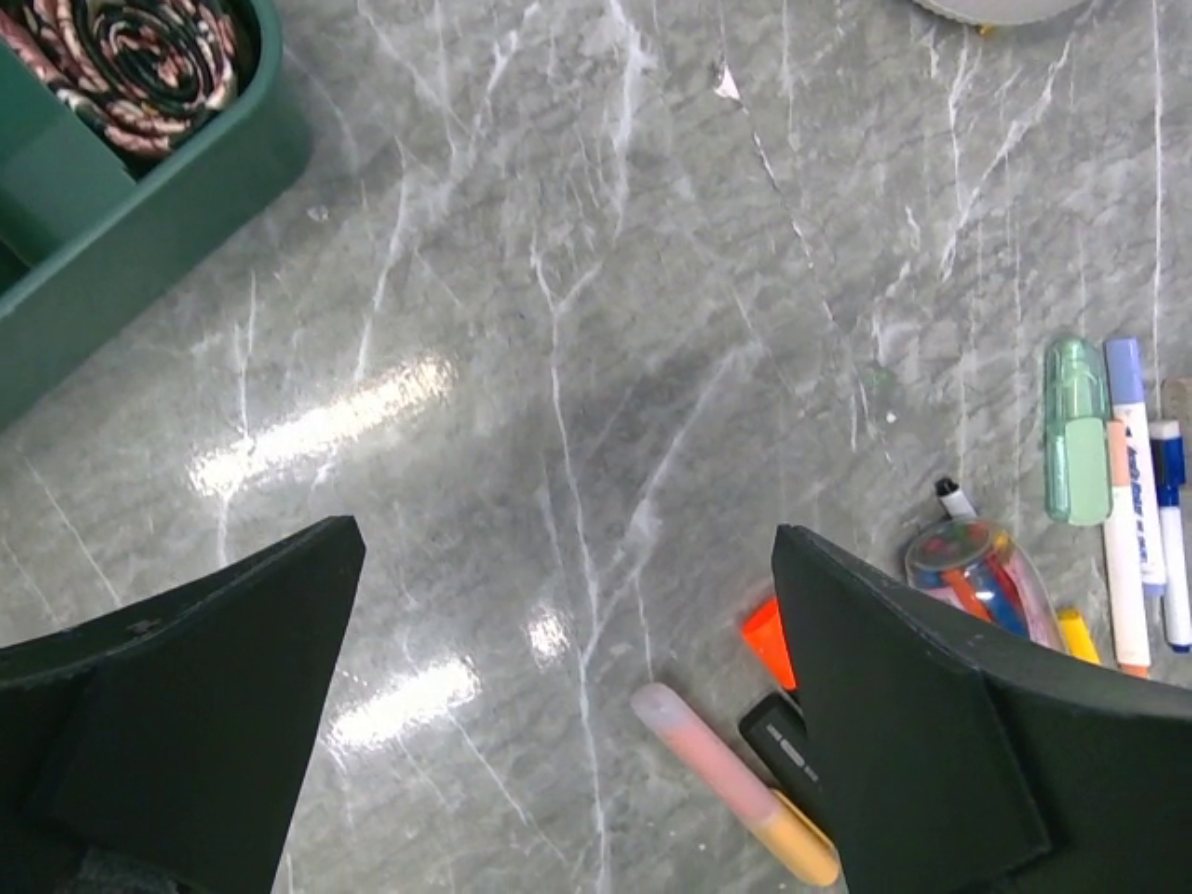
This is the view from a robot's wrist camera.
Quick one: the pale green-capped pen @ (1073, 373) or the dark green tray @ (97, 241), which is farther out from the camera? The pale green-capped pen
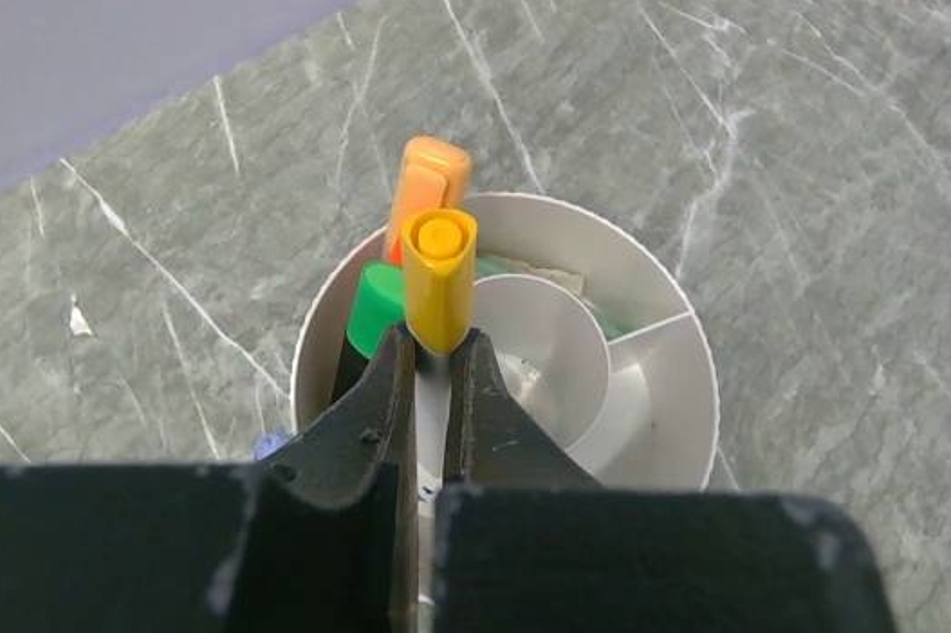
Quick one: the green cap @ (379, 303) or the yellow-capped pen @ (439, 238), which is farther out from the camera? The green cap
